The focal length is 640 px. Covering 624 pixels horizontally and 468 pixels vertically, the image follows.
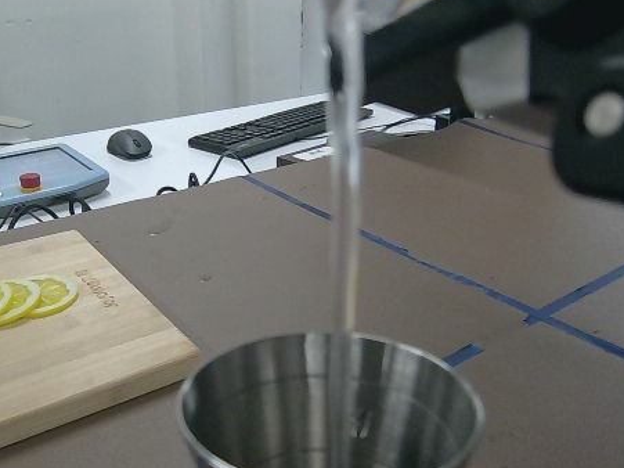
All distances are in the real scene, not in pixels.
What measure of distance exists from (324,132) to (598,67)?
4.253 ft

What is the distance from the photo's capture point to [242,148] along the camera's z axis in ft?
3.900

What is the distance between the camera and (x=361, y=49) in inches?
4.10

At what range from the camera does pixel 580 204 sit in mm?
709

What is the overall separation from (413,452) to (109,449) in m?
0.265

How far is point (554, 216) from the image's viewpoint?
2.209ft

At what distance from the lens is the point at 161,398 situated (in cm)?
38.4

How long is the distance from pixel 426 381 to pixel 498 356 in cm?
33.6

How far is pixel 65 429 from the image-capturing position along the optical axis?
35.4 centimetres

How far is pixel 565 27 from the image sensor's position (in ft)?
0.248

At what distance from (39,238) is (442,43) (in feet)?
1.727

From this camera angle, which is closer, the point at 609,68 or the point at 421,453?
the point at 609,68

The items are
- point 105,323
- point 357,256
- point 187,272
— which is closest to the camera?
point 105,323

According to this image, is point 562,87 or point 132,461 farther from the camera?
point 132,461

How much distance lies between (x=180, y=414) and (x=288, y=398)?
3.3cm

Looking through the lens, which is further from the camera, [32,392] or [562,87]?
[32,392]

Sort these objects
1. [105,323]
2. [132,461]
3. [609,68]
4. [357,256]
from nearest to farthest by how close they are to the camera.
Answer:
[609,68] < [132,461] < [105,323] < [357,256]

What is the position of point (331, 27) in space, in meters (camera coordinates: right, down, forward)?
(0.003, -0.032, 0.100)

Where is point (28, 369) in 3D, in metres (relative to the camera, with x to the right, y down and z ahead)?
(-0.172, 0.082, 0.376)

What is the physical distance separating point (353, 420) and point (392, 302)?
0.373 m

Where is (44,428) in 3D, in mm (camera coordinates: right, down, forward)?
(-150, 109, 349)

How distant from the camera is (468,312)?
49.1 cm

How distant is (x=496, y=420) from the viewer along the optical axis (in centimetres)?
37.7
